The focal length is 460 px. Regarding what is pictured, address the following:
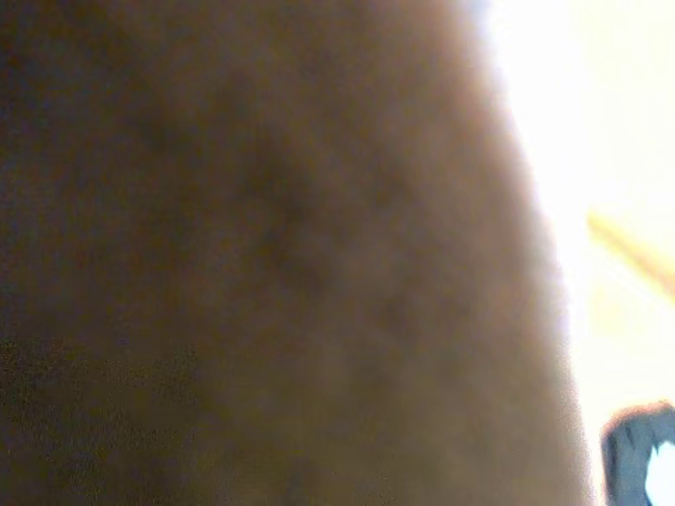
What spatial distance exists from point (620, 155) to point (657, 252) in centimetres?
25.2

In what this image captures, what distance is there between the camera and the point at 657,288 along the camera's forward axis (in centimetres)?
68.5

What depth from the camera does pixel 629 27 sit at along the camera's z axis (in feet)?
0.943

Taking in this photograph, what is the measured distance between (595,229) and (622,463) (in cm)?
31.1

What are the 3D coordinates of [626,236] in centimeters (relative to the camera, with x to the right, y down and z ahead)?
(38.3, -2.2, 57.2)

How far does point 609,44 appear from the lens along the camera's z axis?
306mm

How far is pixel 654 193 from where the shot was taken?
1.493ft

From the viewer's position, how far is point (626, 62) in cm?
31.4

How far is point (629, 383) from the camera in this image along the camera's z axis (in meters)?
0.608

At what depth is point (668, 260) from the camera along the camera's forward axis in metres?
0.598

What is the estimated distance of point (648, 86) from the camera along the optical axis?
1.069 ft

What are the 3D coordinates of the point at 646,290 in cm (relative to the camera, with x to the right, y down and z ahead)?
(47.9, 5.8, 66.5)

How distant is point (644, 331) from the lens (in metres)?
0.647

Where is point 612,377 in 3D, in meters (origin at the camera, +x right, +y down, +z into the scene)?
(0.373, 0.169, 0.586)

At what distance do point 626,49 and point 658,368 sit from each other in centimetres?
56.0
